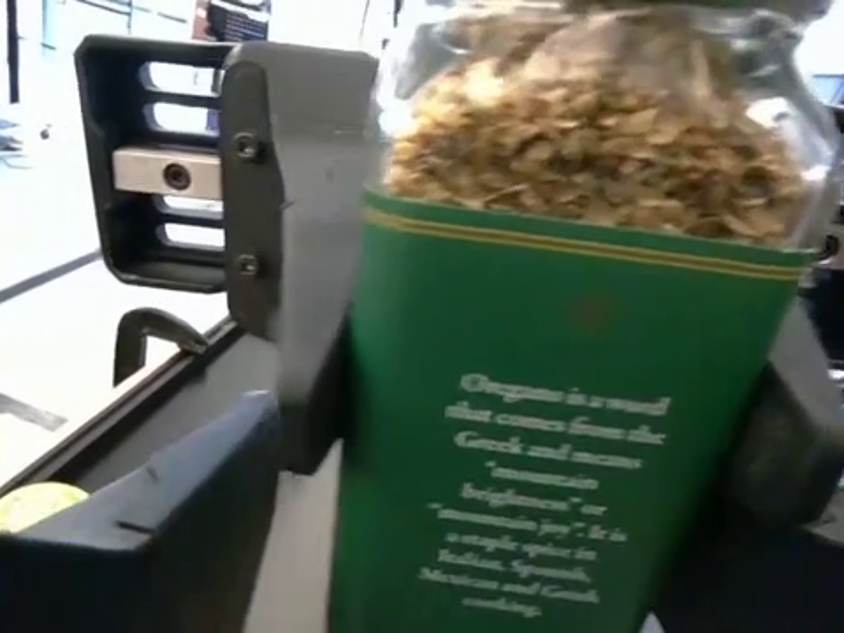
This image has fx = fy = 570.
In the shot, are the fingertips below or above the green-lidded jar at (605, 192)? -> below
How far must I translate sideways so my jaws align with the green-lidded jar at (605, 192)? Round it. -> right: 1 centimeter
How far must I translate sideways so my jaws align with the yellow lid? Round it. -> left: 18 centimeters
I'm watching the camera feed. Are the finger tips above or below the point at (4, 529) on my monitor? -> above
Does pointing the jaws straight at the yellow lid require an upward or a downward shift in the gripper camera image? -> down
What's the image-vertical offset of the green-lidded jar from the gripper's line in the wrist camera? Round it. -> up: 5 centimeters
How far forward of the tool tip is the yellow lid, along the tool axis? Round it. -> 14 centimeters
